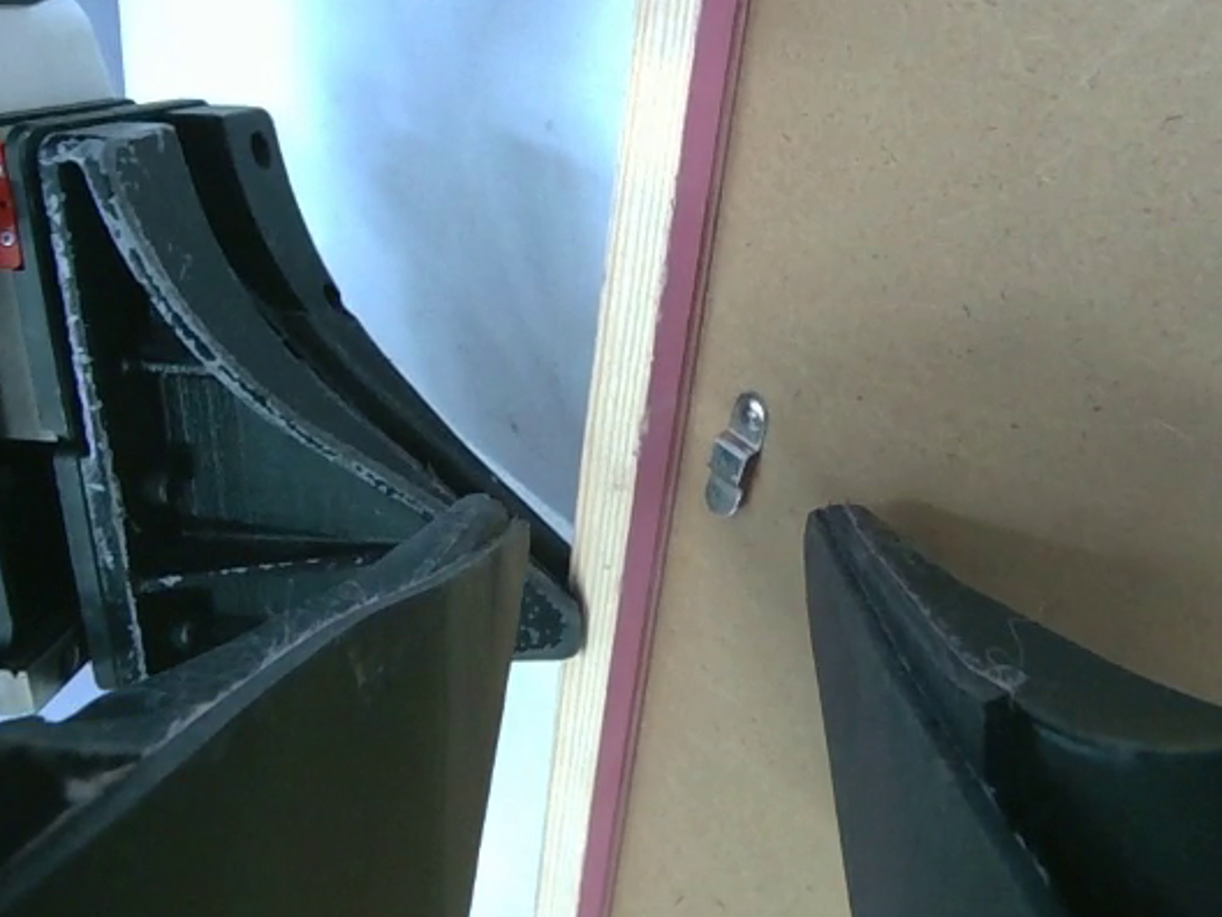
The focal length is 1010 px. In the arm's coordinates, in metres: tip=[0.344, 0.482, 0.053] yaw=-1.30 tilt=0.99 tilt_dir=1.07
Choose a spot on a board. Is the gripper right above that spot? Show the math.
Board: at (1213, 186)
Going straight down, the gripper lands at: (791, 472)
Error right in the image ≈ 0.061 m
Error up in the image ≈ 0.049 m
Image right, in the arm's axes = (cos(yaw), sin(yaw)) = (cos(-1.30), sin(-1.30)) = (0.267, -0.964)
Image up, in the arm's axes = (-sin(yaw), cos(yaw)) = (0.964, 0.267)
Move = error right × image right + error up × image up = 0.061 × (0.267, -0.964) + 0.049 × (0.964, 0.267) = (0.064, -0.046) m
New position = tip + move = (0.344, 0.482) + (0.064, -0.046) = (0.408, 0.436) m
Distance to move = √(0.064² + (-0.046)²) = 0.079 m
Lined up (within 0.02 m)? 0.079 ≥ 0.02, so no
